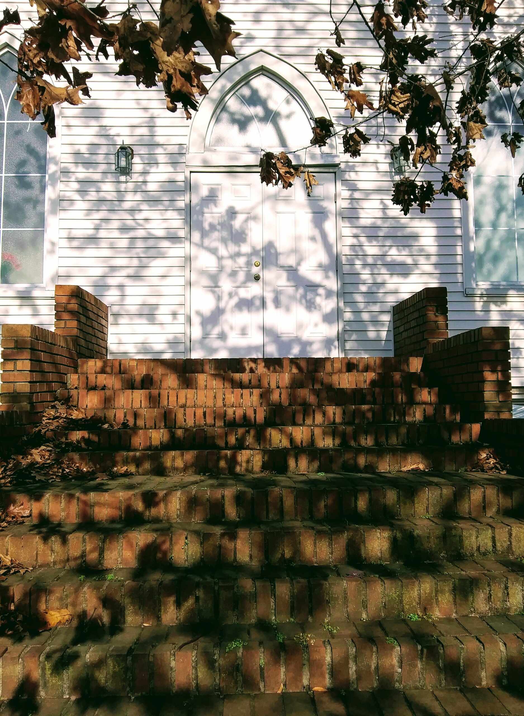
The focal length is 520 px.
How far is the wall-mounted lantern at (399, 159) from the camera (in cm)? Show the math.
Endpoints: (397, 145), (404, 174)
Actual size ~ 36.4 cm
Apparent size = sqrt((404 - 397)**2 + (174 - 145)**2) = 30 px
Distance from the camera = focal length * actual size / apparent size = 520 * 36.4 / 30 = 630.9 cm
